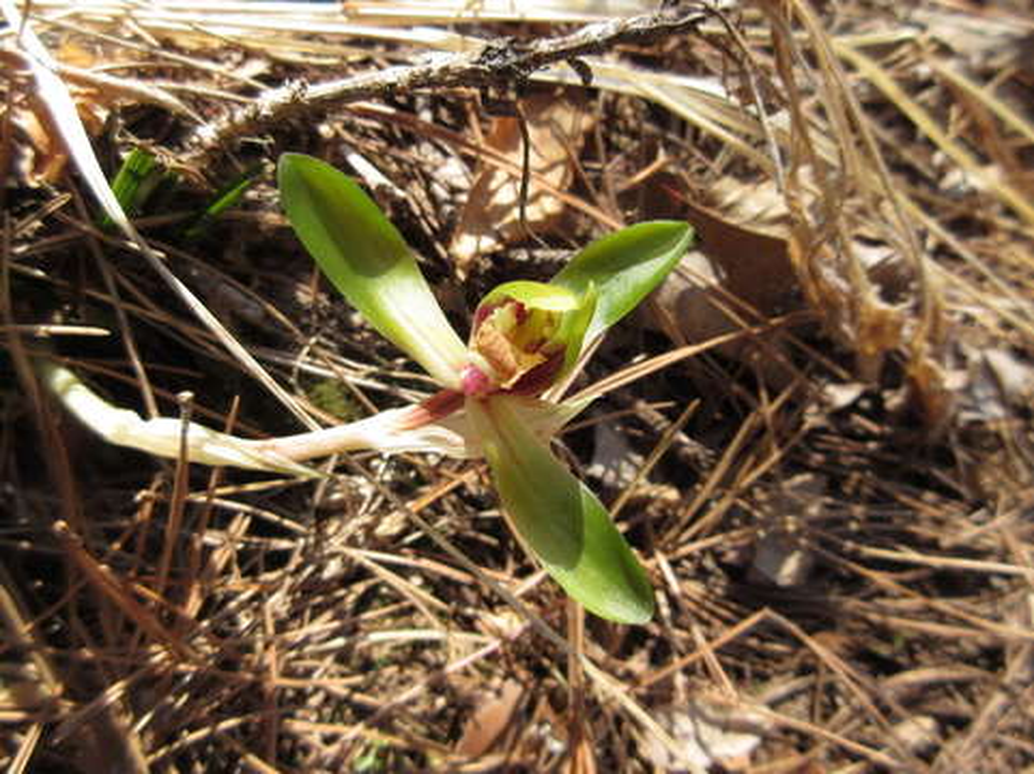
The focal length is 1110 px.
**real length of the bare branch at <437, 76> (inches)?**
About 3.0 inches.

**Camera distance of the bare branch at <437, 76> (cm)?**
I'd say 15.9 centimeters.

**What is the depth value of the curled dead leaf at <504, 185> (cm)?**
19.6 centimeters or so.

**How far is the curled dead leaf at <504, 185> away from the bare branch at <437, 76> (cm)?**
They're about 4.0 centimeters apart.

